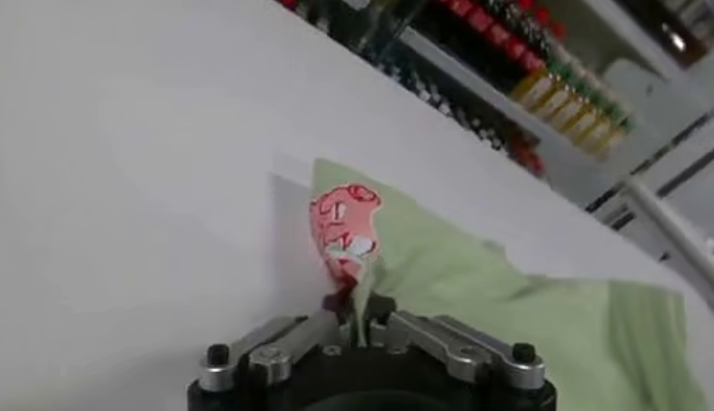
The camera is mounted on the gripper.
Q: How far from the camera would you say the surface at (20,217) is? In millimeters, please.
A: 174 millimeters.
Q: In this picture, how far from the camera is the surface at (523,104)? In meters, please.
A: 1.341 meters.
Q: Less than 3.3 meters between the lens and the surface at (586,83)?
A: Yes.
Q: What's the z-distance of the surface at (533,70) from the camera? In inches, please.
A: 50.6 inches.
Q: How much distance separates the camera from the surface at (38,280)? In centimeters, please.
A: 16.5 centimeters.
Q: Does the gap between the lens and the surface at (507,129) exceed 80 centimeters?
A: Yes.
